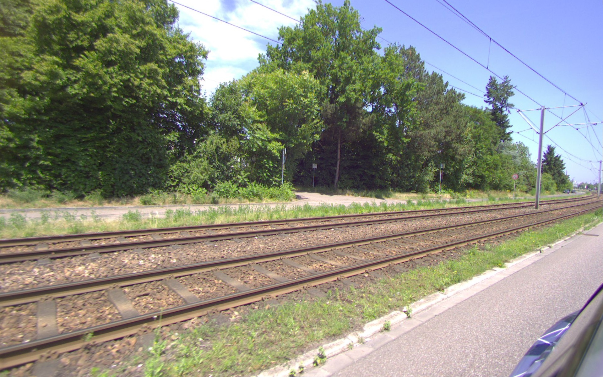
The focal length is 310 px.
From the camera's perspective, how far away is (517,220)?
14.7 meters

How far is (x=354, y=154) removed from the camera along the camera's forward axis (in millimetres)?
34193

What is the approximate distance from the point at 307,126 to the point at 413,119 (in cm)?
1178

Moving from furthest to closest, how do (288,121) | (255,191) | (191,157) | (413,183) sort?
1. (413,183)
2. (288,121)
3. (255,191)
4. (191,157)

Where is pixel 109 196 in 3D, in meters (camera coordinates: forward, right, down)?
(15.19, -9.16, 0.56)

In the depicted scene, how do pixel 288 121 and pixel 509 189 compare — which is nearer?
pixel 288 121

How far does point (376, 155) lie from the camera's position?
31.1 m

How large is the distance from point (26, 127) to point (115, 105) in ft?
11.9

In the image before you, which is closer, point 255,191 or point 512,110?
point 255,191

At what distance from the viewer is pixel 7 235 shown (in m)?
6.85

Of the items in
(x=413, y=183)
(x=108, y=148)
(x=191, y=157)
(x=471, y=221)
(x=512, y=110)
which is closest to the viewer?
(x=471, y=221)

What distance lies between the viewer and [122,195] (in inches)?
609

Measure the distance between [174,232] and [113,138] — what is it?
9.26 metres

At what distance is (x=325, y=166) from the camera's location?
32.6m

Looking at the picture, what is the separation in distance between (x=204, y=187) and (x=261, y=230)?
1157cm

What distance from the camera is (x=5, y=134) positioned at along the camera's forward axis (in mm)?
12511

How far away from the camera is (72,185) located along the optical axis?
46.5 feet

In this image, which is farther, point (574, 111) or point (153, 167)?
point (574, 111)

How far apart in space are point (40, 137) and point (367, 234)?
13.7 meters

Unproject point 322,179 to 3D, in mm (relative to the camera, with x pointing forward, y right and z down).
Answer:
(33006, 2590, -555)

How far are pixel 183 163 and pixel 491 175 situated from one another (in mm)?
45768

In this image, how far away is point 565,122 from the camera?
72.3ft

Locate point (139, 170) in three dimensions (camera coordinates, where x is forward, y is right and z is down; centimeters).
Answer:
(1554, -785, -71)
